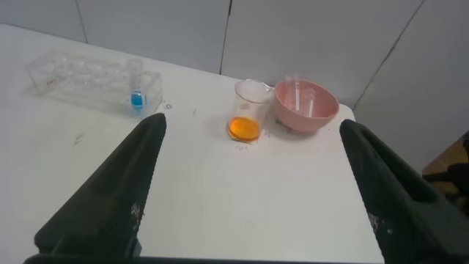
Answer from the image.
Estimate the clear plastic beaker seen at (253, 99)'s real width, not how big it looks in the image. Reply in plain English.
Around 6.4 centimeters, I'd say.
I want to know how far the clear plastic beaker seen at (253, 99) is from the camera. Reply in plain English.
Maybe 50.3 centimeters.
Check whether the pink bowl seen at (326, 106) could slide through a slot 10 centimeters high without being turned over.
yes
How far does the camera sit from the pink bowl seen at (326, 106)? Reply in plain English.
Its depth is about 56.1 centimeters.
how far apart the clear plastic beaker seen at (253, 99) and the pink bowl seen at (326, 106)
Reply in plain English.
Somewhere around 18.8 centimeters.
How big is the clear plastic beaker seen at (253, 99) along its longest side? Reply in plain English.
Approximately 12.5 centimeters.
